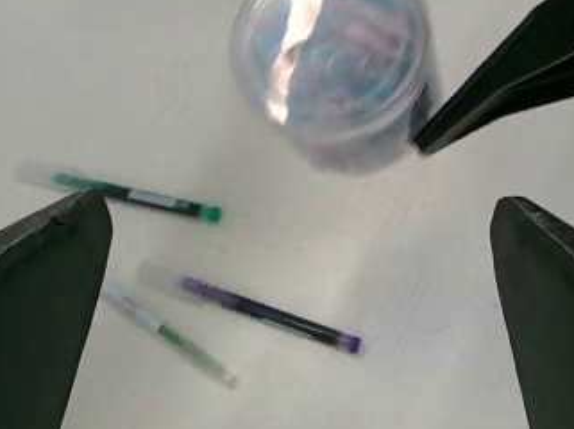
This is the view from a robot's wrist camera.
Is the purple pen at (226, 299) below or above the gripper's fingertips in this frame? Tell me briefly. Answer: In the frame, the purple pen at (226, 299) is below the gripper's fingertips.
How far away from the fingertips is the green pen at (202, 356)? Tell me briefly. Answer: 11.3 inches, roughly.
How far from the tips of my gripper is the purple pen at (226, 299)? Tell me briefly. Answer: Looks like 11.2 inches.
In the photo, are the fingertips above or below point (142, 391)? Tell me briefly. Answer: In the photo, the fingertips are above point (142, 391).
